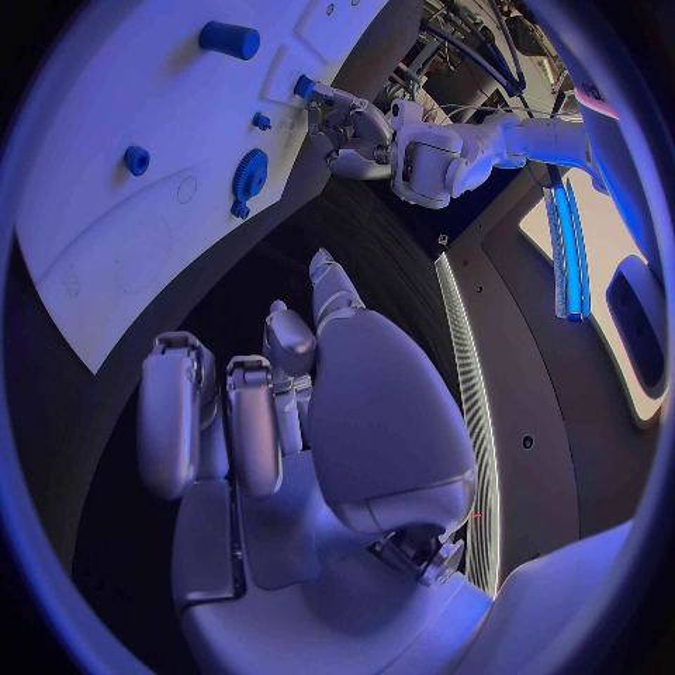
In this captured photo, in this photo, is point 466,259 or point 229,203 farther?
point 466,259

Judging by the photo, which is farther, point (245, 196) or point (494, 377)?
point (494, 377)

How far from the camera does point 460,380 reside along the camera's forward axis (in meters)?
1.506

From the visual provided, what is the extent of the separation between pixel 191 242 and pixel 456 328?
2203 millimetres

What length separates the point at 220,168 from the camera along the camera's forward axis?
15.2 cm

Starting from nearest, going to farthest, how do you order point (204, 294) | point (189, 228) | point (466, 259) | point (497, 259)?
1. point (189, 228)
2. point (204, 294)
3. point (497, 259)
4. point (466, 259)

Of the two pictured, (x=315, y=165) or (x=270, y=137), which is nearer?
(x=270, y=137)

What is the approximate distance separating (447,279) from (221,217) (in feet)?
8.603

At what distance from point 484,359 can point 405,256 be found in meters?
1.139

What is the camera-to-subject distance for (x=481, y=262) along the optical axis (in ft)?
5.838

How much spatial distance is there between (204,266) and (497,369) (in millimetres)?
1908

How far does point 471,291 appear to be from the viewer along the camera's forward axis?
179.2cm

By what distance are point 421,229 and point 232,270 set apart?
265.8 cm

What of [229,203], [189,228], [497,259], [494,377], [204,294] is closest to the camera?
[189,228]

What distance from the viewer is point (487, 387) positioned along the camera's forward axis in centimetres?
126.2

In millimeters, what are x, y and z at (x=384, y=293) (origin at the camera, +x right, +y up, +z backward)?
(363, 240, -1262)

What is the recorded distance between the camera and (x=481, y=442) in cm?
110.7

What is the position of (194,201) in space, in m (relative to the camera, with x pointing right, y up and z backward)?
(-0.142, 0.112, -0.147)

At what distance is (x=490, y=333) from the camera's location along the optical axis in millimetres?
1414

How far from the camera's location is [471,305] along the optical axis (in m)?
1.727

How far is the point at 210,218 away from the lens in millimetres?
191

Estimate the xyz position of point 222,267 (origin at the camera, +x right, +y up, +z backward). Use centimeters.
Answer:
(-21.1, 10.7, -32.3)

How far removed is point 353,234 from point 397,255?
0.602 metres
